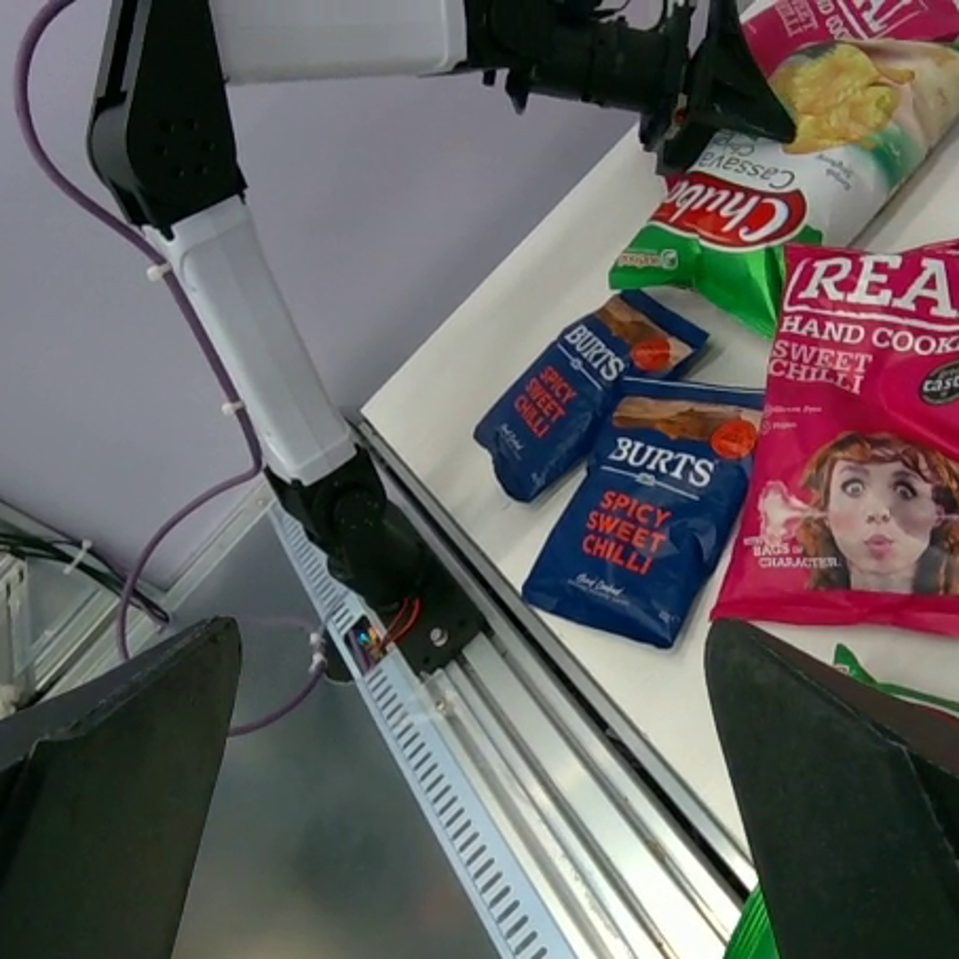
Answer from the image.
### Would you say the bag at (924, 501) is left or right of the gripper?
Right.

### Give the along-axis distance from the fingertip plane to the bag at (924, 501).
Around 8.1 inches.

